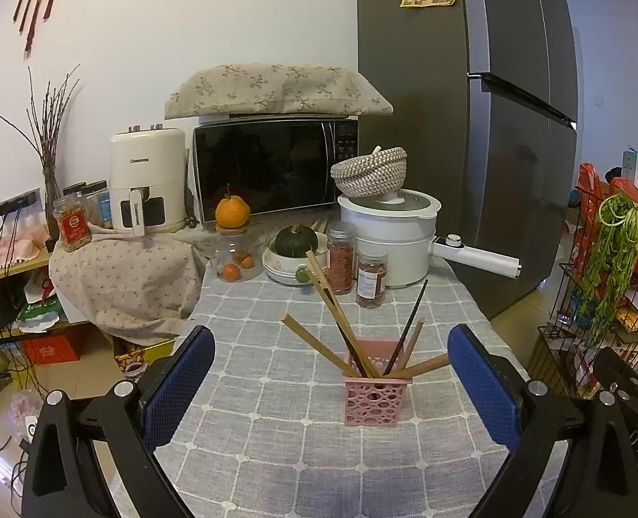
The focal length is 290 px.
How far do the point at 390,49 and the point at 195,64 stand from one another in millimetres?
667

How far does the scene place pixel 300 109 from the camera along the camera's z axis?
650 millimetres

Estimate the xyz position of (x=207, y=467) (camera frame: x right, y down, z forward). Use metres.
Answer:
(-0.137, 0.252, 0.260)

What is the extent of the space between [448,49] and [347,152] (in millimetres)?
424

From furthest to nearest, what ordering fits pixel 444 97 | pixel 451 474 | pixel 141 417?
pixel 444 97 → pixel 451 474 → pixel 141 417

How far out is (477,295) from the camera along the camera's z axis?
798 millimetres

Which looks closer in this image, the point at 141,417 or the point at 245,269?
the point at 141,417

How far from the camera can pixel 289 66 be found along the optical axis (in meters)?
0.594

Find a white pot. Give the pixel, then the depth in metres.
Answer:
(393, 237), 0.553 metres

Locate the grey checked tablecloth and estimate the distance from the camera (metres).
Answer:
(286, 456), 0.286 metres

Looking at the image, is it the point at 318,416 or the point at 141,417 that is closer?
the point at 141,417

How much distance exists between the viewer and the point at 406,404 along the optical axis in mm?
351

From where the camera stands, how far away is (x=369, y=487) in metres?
0.241

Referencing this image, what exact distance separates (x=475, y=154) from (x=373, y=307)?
0.454 metres

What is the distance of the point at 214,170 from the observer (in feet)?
2.107

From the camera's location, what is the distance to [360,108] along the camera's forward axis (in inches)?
27.03

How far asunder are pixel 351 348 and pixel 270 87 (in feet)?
1.969

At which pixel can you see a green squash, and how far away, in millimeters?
(294, 253), 629 millimeters

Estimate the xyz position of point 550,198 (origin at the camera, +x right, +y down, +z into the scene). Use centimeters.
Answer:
(87.9, -22.2, 81.4)

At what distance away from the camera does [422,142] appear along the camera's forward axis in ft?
2.515

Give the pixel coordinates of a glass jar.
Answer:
(235,256)

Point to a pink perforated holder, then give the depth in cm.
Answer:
(373, 398), 29.7 cm
